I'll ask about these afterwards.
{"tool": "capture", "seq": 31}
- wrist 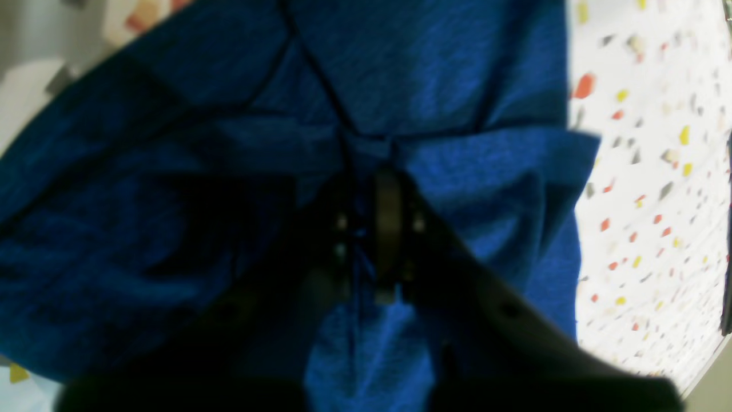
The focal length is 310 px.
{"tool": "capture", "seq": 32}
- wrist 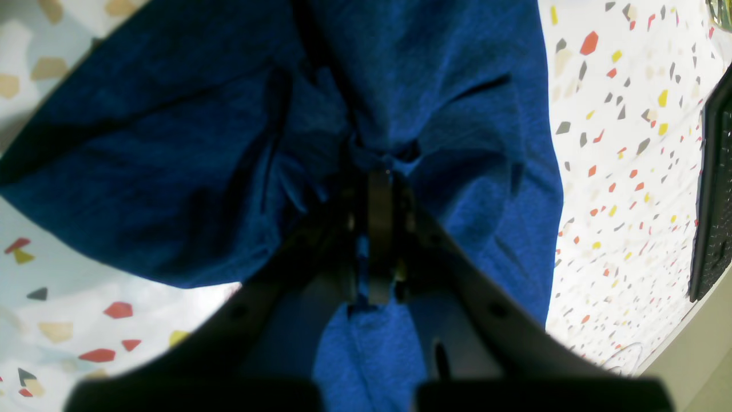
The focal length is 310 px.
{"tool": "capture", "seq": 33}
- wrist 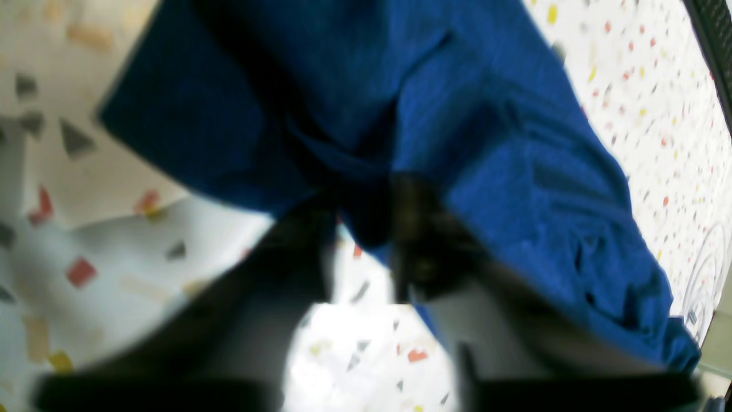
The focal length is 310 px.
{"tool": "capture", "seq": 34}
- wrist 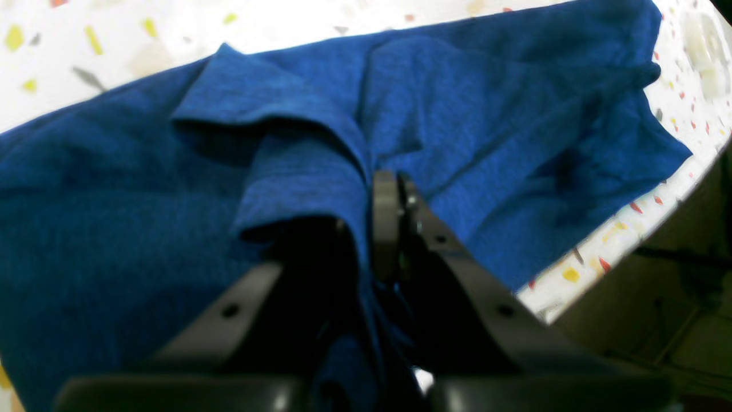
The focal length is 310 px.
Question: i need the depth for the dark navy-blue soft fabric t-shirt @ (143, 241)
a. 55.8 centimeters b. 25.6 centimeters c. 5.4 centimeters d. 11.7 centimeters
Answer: d

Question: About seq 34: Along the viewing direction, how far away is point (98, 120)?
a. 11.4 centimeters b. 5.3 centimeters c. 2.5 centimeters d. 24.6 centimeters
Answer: a

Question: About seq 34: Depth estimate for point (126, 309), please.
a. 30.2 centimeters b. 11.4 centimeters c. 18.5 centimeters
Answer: b

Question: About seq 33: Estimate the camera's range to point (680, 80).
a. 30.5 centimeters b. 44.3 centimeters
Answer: a

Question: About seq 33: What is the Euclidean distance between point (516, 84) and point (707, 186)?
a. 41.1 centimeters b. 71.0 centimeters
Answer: a

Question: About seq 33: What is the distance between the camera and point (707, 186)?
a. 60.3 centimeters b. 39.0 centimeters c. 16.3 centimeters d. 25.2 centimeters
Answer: b

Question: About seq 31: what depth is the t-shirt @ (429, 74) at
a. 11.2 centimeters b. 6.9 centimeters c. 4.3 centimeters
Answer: a

